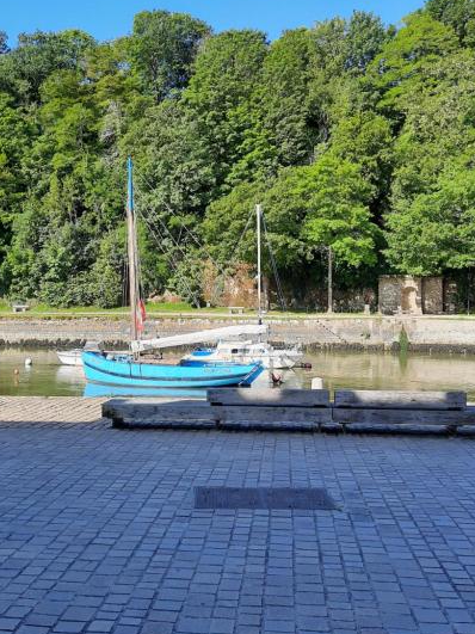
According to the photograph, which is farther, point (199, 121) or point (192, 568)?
point (199, 121)

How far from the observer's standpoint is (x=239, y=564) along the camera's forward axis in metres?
5.27

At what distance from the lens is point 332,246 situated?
47.6 m

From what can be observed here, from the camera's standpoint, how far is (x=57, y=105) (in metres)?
66.2

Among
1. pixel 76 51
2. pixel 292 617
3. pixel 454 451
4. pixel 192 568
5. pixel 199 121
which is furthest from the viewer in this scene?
pixel 76 51

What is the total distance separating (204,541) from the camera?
580 centimetres

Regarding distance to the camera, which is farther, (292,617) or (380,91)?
(380,91)

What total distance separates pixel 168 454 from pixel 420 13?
64.5 m

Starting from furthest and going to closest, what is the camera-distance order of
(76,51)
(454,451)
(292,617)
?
(76,51) > (454,451) > (292,617)

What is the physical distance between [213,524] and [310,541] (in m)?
0.91

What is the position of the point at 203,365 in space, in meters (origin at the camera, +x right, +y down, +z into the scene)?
(-1.08, 1.54, 22.64)

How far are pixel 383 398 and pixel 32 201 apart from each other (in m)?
52.8

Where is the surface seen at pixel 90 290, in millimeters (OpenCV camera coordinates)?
(-10988, -1961, 53000)

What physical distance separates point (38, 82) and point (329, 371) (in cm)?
5472

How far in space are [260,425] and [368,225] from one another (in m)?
39.8

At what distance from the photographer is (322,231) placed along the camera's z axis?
4755 centimetres

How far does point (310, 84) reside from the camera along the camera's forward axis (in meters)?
59.7

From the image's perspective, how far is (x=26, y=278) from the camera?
2159 inches

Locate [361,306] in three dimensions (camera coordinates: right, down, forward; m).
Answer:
(8.81, -0.78, 51.56)

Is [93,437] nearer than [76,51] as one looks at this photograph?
Yes

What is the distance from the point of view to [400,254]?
48022 mm

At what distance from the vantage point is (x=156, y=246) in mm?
52958

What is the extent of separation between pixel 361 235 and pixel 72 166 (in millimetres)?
26246
